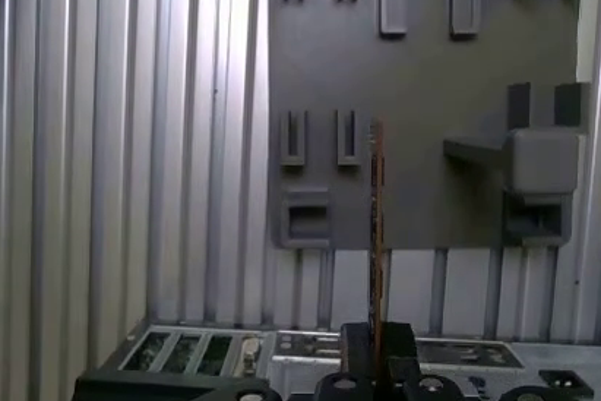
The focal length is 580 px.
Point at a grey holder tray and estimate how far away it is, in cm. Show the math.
Pixel: (435, 28)
Endpoints: (271, 85), (581, 85)
Size in the image = 581 − 271 = 310 px
Actual size ≈ 19.7 cm
Depth = focal length × actual size / size in the image = 580 × 19.7 / 310 = 36.9 cm
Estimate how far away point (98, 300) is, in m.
0.394
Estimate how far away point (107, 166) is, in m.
0.387
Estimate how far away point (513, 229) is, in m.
0.379
